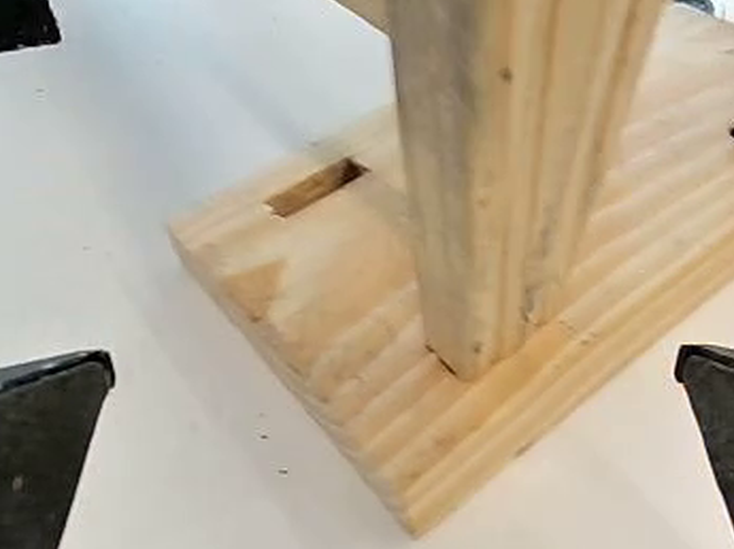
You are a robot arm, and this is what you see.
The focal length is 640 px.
(1) What's the 3D distance the surface at x=290, y=469 to the surface at x=52, y=384? Report lengths in m.
Solution: 0.112
(2) Find the distance between the surface at x=290, y=469 and the camera. Report lengths in m.
Solution: 0.185
(3) Which is at a greater distance from the camera, the surface at x=328, y=486 or the surface at x=303, y=194?
Solution: surface at x=303, y=194
(4) Check if the surface at x=713, y=192 is closer to camera than the surface at x=52, y=384. (Y/N)
Solution: N.
